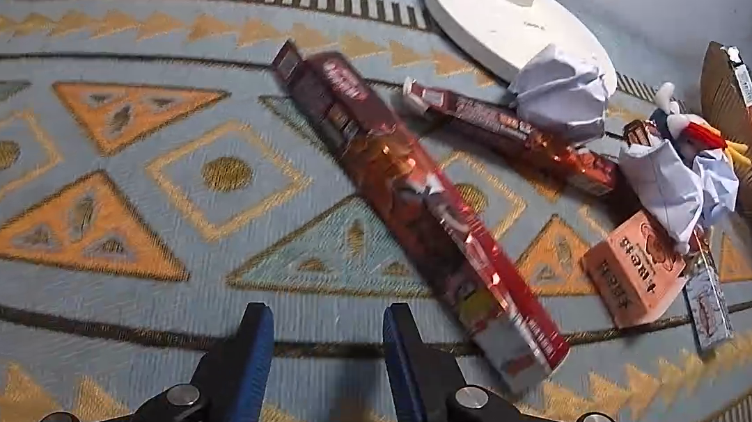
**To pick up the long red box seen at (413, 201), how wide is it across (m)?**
Approximately 0.029 metres.

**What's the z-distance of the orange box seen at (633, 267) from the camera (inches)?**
Maybe 6.0 inches.

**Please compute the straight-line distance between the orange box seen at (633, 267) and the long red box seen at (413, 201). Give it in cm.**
It comes to 10.8 centimetres.

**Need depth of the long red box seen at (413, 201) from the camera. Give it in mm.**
Around 148 millimetres.

